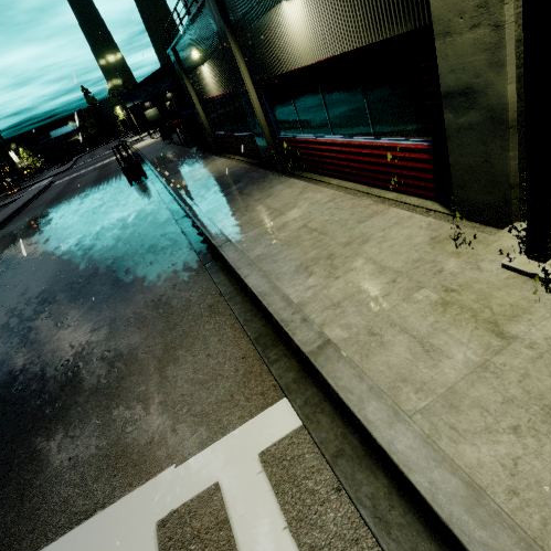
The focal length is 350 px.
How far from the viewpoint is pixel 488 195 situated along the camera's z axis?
15.3 ft

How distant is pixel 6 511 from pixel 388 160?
7.33 metres

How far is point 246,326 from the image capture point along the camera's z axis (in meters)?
5.07

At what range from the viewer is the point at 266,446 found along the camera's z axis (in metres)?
3.49

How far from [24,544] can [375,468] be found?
137 inches

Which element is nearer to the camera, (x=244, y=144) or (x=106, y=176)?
(x=244, y=144)

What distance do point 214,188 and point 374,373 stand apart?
957cm

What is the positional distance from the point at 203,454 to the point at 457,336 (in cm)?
278

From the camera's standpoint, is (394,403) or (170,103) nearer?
(394,403)

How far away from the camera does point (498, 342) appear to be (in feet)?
10.5

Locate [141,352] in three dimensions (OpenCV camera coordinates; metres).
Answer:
(-2.10, 1.20, 5.59)

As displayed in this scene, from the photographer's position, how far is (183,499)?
132 inches

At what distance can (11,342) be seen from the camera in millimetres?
7678

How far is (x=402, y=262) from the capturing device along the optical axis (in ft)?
15.4

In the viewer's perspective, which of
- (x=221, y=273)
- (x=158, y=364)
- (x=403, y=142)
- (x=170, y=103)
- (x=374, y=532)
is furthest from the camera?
(x=170, y=103)

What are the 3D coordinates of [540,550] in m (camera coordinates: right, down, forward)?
(1.47, 1.52, 2.04)

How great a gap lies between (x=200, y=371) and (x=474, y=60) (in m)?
4.97

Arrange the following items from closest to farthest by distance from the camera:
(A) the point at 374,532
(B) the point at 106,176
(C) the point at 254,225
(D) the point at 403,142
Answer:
1. (A) the point at 374,532
2. (D) the point at 403,142
3. (C) the point at 254,225
4. (B) the point at 106,176

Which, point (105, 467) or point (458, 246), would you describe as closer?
point (105, 467)

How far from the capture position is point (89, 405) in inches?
195

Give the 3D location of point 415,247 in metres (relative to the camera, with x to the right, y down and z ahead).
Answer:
(1.92, -0.39, 4.85)

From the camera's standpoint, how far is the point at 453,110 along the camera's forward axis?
445 cm

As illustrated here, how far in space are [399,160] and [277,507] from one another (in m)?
5.53
